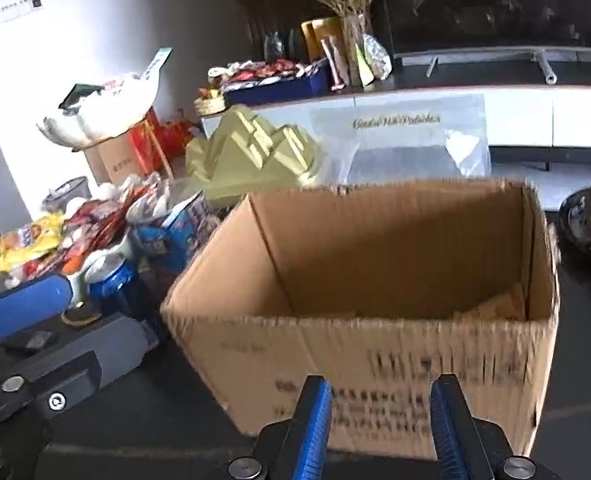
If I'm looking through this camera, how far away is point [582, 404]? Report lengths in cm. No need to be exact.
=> 26 centimeters.
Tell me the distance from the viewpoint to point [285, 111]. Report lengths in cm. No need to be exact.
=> 147 centimeters.
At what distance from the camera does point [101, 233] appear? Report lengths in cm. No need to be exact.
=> 50 centimeters.
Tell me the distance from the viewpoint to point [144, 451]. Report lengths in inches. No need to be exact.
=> 14 inches.
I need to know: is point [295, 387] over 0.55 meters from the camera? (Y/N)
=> N.
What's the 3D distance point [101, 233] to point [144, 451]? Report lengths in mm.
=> 270 millimeters.
